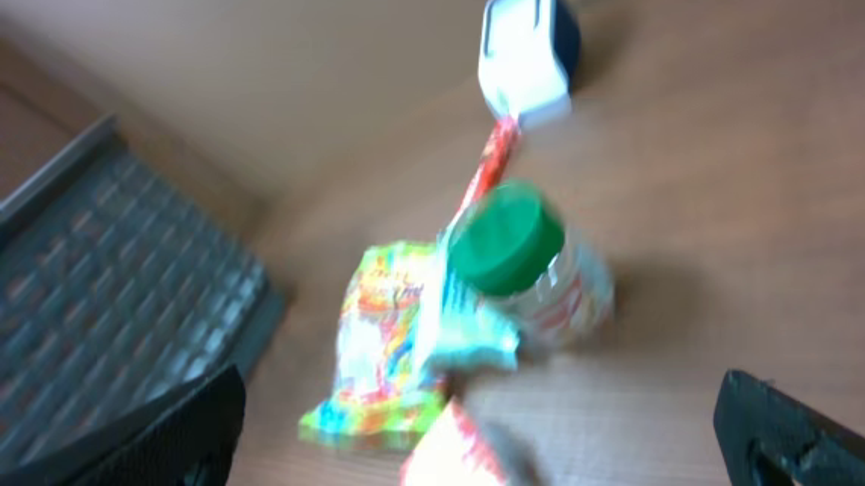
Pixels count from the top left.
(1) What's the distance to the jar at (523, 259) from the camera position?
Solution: 24.0 cm or so.
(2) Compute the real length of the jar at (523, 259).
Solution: 9.8 cm end to end.
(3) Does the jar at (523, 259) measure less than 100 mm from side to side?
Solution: yes
